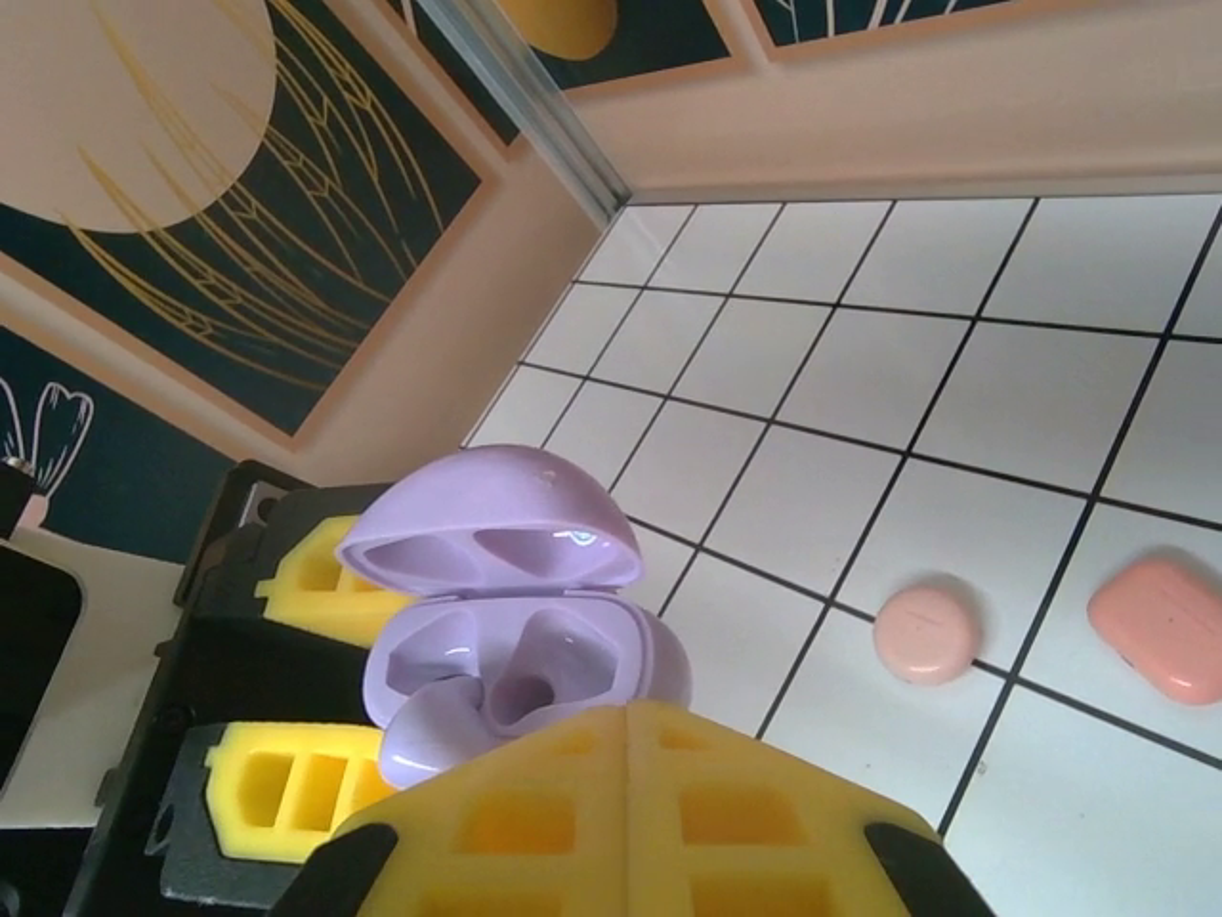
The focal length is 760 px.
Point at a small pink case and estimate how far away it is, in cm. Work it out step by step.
Pixel: (1156, 612)
Edge pixels: (1138, 669), (1211, 589)
Size in pixels = sqrt((1211 - 1138)^2 + (669 - 589)^2) = 108 px
Actual size: about 4.4 cm
Distance from the camera = focal length * actual size / size in pixels = 760 * 4.4 / 108 = 31.0 cm
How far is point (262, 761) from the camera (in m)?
0.119
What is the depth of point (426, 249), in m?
0.720
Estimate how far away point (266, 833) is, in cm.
11.1
